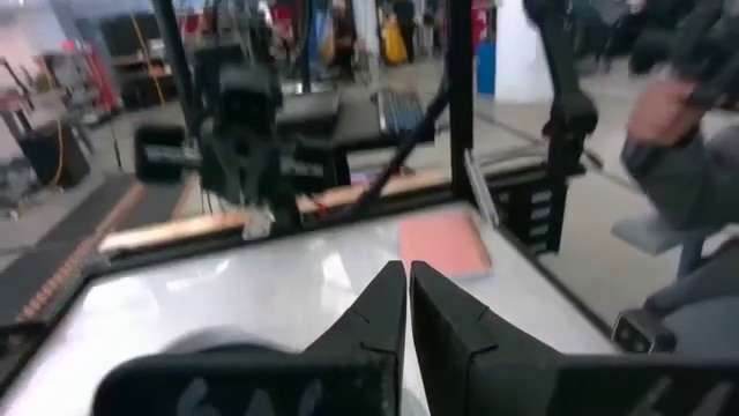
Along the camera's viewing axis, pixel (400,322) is 6.9 centimetres out.
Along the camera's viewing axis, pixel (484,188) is 77.7 centimetres out.
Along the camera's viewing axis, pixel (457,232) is 76.3 centimetres out.
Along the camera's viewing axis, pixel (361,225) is 83.5 centimetres out.
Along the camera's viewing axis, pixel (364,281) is 65.7 centimetres out.
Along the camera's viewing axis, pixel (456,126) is 77.5 centimetres out.
